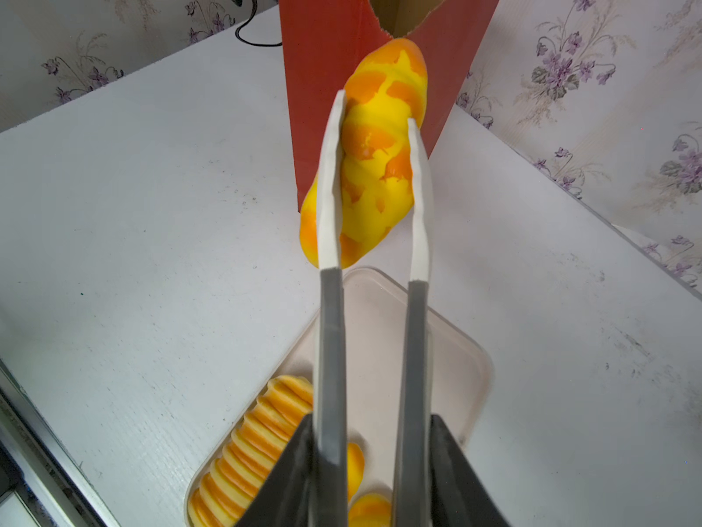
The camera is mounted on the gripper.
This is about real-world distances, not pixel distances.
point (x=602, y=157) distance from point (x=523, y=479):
0.48 meters
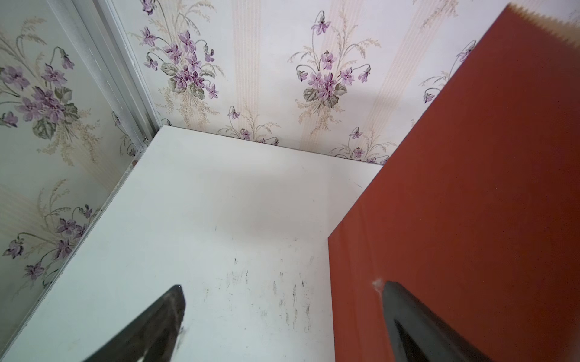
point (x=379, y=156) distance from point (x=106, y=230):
0.48 meters
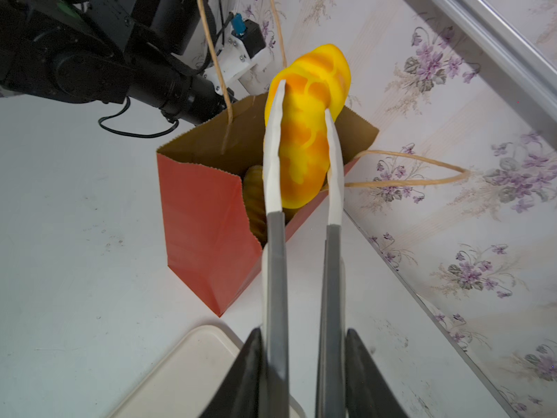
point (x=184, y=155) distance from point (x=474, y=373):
0.71 meters
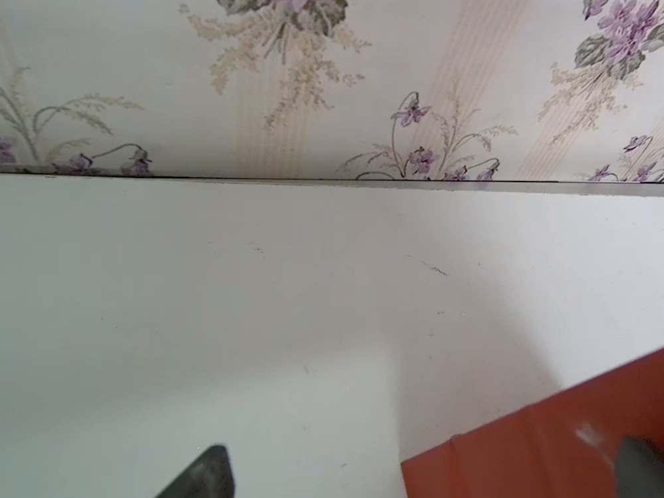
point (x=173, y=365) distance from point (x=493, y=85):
0.23 meters
